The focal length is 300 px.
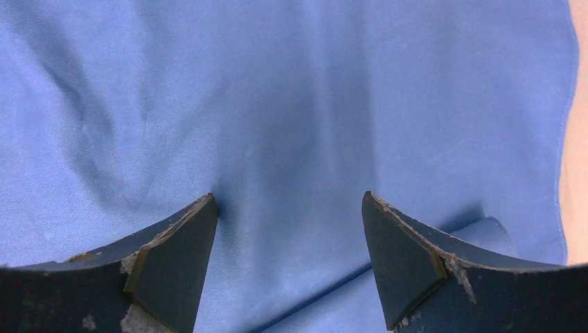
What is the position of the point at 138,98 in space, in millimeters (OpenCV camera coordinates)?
(-74, -33, 142)

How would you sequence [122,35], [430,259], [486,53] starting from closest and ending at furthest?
[430,259] → [122,35] → [486,53]

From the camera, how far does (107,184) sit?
0.146 metres

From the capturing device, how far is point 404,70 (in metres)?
0.157

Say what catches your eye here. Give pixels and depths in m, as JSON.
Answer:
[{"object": "cloth", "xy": [292, 90], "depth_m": 0.151}]

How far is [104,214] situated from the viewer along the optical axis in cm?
14.8

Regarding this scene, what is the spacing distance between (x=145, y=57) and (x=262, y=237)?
0.346ft

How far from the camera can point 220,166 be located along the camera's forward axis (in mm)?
152

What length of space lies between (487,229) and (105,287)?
0.624ft

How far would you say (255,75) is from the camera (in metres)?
0.148

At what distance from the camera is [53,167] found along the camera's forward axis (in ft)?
0.465

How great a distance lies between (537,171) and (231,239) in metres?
0.181

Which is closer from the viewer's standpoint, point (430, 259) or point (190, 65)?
point (430, 259)

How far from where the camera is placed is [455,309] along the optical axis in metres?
0.065

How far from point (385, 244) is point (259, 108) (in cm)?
8.6

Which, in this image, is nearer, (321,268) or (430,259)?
(430,259)

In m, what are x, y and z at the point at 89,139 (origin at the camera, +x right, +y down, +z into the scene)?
(-0.097, -0.014, 0.142)

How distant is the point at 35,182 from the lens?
0.465ft
